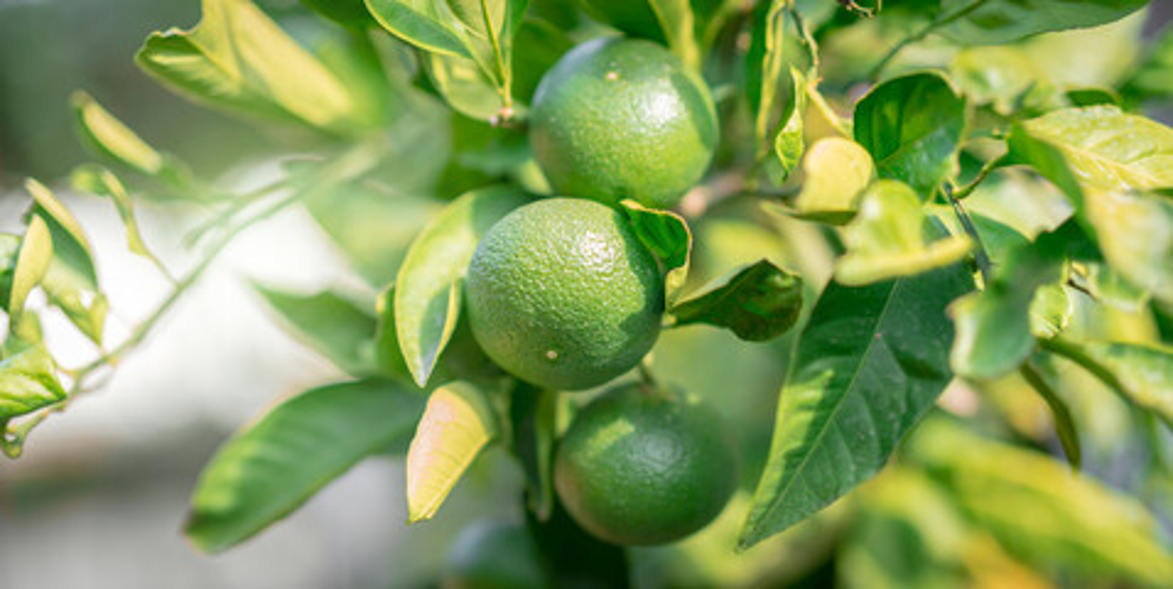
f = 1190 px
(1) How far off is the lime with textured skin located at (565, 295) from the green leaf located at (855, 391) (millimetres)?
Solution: 78
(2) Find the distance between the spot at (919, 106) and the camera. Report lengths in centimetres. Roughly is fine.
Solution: 29
